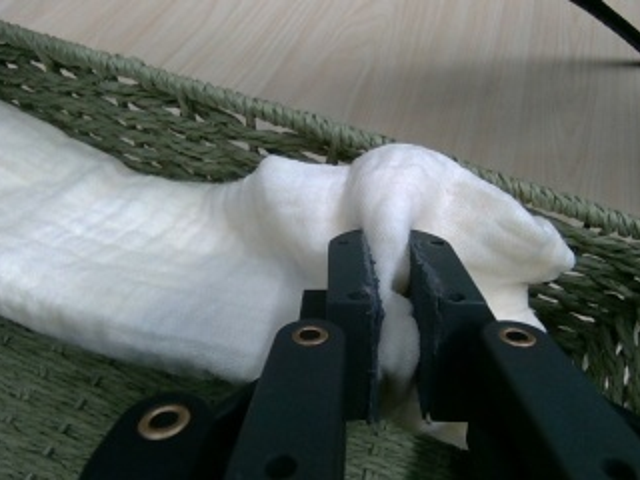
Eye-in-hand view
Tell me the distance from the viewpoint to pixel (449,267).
3.4 in

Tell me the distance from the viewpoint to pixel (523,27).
14.7 in

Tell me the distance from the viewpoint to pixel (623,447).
1.8 in

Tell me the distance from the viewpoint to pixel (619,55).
14.0 in

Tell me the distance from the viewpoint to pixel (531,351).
2.5 in

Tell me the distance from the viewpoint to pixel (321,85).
12.7 in

